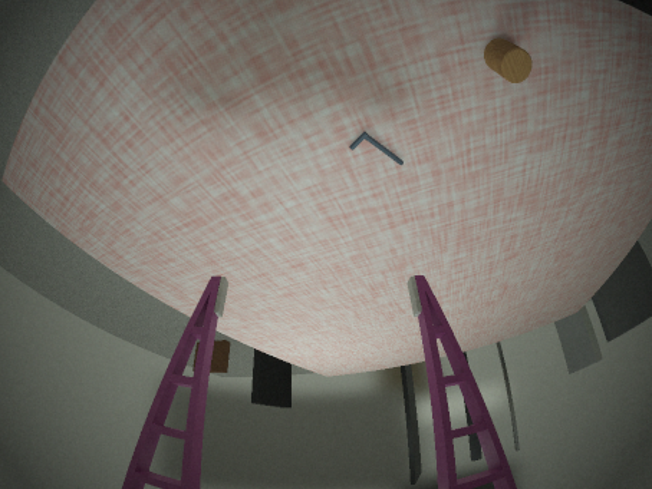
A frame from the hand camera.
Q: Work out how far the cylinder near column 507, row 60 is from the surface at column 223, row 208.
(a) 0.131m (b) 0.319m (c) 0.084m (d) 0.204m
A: b
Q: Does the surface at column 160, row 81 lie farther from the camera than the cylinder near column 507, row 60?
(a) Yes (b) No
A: a
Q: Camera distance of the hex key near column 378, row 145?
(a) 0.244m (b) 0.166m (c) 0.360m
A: a
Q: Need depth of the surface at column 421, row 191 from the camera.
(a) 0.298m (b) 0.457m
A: a
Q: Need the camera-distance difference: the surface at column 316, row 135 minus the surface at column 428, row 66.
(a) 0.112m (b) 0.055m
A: b
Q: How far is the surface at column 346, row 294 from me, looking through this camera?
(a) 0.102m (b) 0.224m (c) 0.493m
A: c
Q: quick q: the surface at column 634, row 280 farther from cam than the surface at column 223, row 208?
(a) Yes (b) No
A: a
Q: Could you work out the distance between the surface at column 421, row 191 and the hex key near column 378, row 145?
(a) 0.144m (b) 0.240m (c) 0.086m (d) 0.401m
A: c
